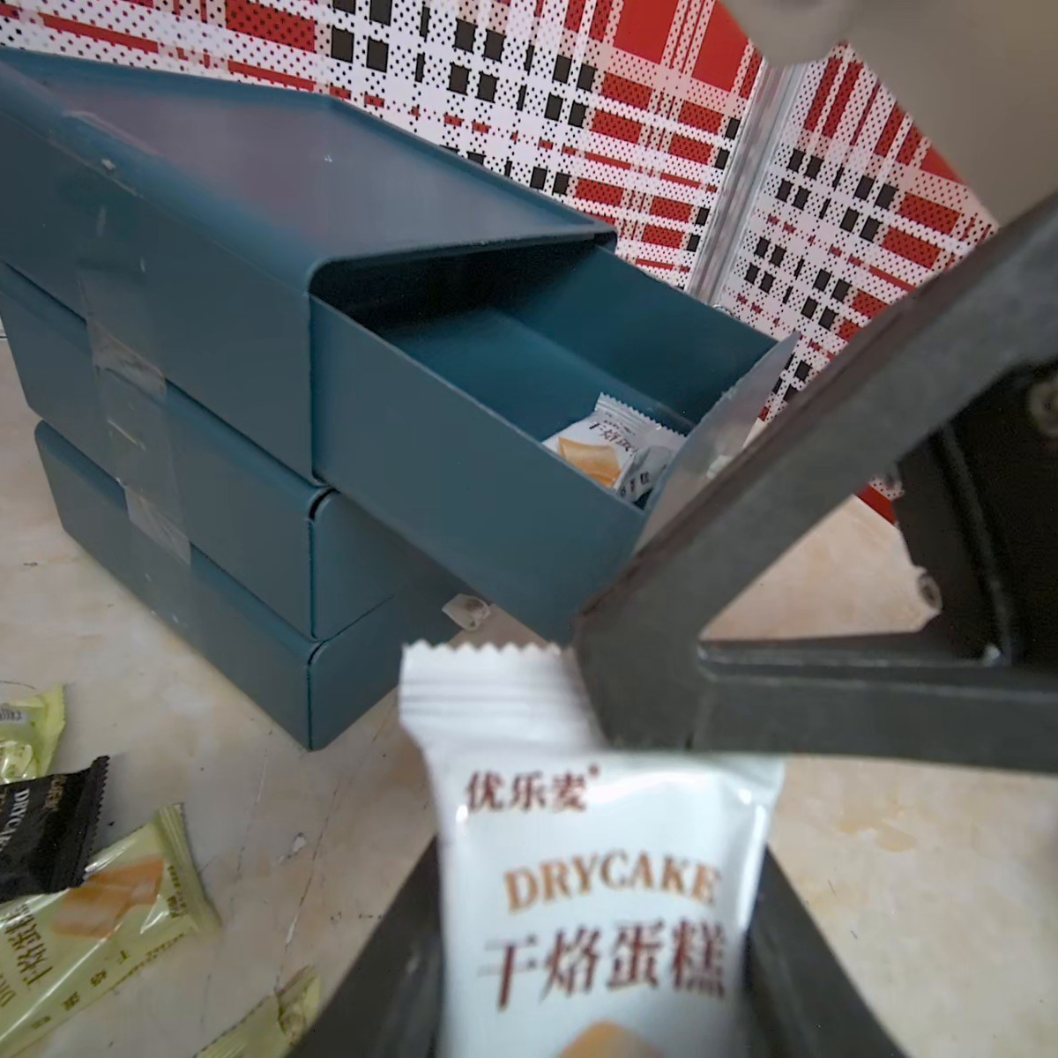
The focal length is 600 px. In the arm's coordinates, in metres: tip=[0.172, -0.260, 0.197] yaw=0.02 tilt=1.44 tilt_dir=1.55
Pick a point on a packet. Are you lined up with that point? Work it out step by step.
Packet: at (598, 823)
Going straight down, the gripper lands at: (591, 859)
Gap right in the image ≈ -0.007 m
Gap up in the image ≈ -0.011 m (measured parallel to the ground, though from here the point appears above the landing spot)
Image right, in the arm's axes = (cos(yaw), sin(yaw)) = (cos(0.02), sin(0.02)) = (1.000, 0.020)
Image up, in the arm's axes = (-sin(yaw), cos(yaw)) = (-0.020, 1.000)
Move = gap right * image right + gap up * image up = -0.007 * (1.000, 0.020) + (-0.011) * (-0.020, 1.000) = (-0.007, -0.011) m
Target = tip + move = (0.172, -0.260) + (-0.007, -0.011) = (0.165, -0.271) m
Length of the move = sqrt((-0.007)^2 + (-0.011)^2) = 0.013 m
Lined up (within 0.02 m)? 0.013 < 0.02, so yes
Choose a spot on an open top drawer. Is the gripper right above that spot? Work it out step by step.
Open top drawer: at (450, 476)
Going straight down, the gripper lands at: (591, 859)
Gap right in the image ≈ -0.041 m
Gap up in the image ≈ 0.098 m
Image right, in the arm's axes = (cos(yaw), sin(yaw)) = (cos(0.02), sin(0.02)) = (1.000, 0.020)
Image up, in the arm's axes = (-sin(yaw), cos(yaw)) = (-0.020, 1.000)
Move = gap right * image right + gap up * image up = -0.041 * (1.000, 0.020) + 0.098 * (-0.020, 1.000) = (-0.043, 0.097) m
Target = tip + move = (0.172, -0.260) + (-0.043, 0.097) = (0.129, -0.163) m
Length of the move = sqrt((-0.043)^2 + 0.097^2) = 0.106 m
Lined up (within 0.02 m)? 0.106 >= 0.02, so no
